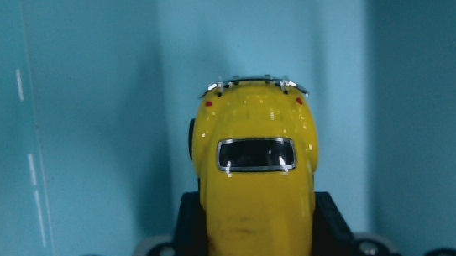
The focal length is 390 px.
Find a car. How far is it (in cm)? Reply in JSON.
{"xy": [254, 141], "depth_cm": 13.0}
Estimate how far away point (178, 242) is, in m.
0.117
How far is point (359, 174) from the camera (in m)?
0.191
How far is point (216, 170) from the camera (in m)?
0.131
